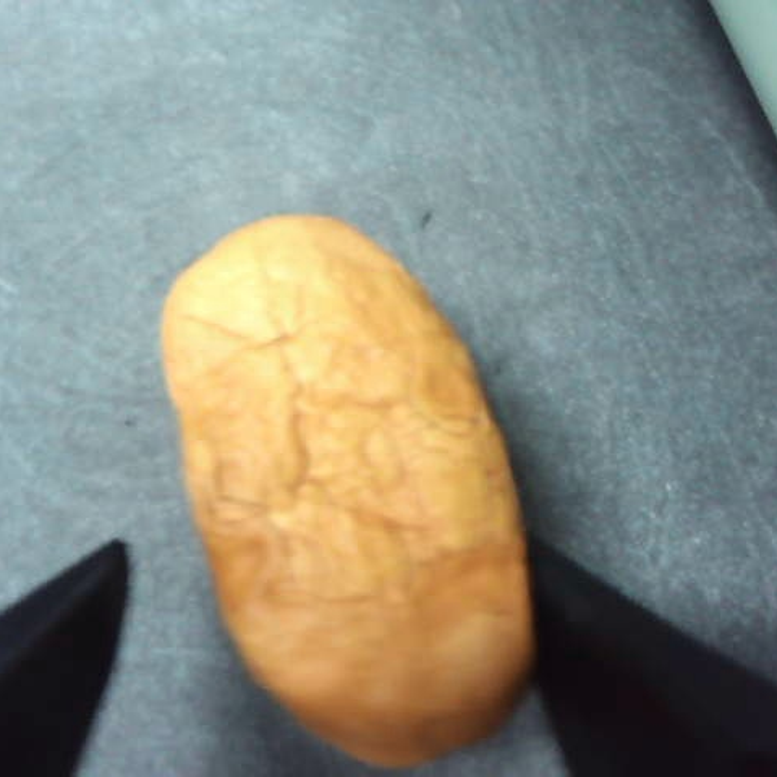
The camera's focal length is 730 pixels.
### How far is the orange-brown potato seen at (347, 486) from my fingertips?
2.4 cm

